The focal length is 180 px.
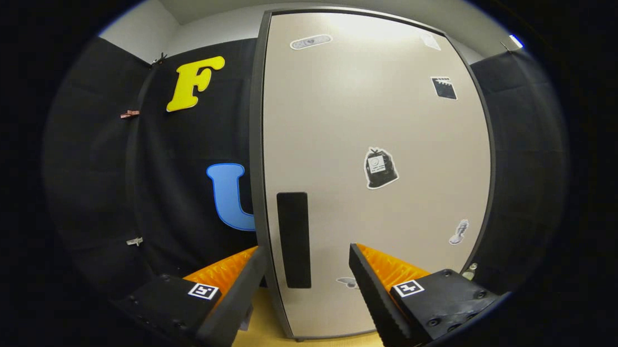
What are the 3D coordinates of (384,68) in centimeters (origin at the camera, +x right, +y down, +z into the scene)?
(9.8, -15.6, 18.3)

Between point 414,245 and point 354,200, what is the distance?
11.5cm

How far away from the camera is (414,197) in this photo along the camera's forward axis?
18.8cm

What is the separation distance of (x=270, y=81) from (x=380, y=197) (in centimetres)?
20.5

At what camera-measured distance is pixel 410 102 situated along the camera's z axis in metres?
0.18

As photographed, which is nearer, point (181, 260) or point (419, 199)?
point (419, 199)

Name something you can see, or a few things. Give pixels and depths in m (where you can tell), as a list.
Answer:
- black vertical handle (293, 240)
- tall beige shoe cabinet door (369, 129): 0.188 m

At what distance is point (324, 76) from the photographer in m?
0.19

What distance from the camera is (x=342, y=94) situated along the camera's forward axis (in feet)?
0.62

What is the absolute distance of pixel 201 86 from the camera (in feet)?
1.89

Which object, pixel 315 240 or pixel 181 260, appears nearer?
pixel 315 240

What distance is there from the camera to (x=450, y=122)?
18.0 cm

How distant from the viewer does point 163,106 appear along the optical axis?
1.820 feet

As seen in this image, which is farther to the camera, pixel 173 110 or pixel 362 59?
pixel 173 110

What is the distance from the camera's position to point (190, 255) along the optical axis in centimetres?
59.0

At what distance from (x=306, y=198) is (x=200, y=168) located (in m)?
0.56

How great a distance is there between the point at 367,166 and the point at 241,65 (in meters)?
0.73

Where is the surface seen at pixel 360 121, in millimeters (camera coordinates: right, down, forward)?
(57, -65, 189)
